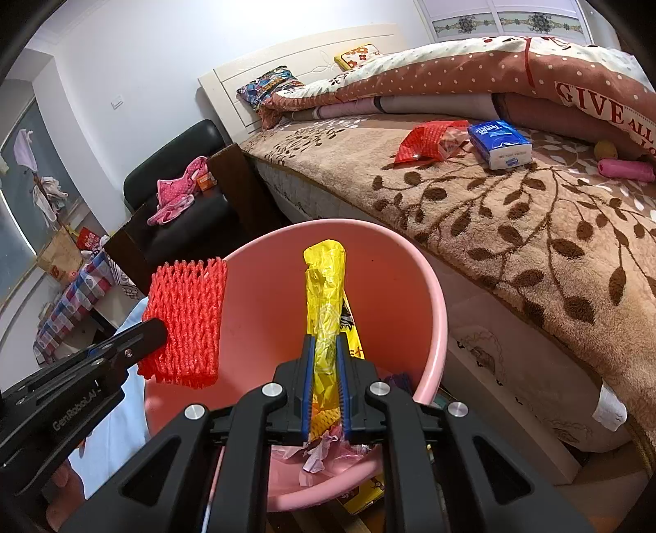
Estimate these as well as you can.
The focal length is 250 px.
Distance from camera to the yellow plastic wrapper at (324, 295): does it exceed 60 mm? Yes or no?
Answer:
yes
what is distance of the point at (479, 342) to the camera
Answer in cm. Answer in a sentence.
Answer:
The range from the camera to the point at (479, 342) is 24.4 cm.
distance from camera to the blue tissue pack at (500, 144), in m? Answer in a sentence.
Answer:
The z-distance from the camera to the blue tissue pack at (500, 144) is 0.180 m.
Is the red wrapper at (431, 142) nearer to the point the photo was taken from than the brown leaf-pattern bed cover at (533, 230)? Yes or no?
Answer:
no
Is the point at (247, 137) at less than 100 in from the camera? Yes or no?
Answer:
yes
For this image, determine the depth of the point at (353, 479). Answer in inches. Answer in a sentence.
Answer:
In camera coordinates, the point at (353, 479) has a depth of 2.8 in.
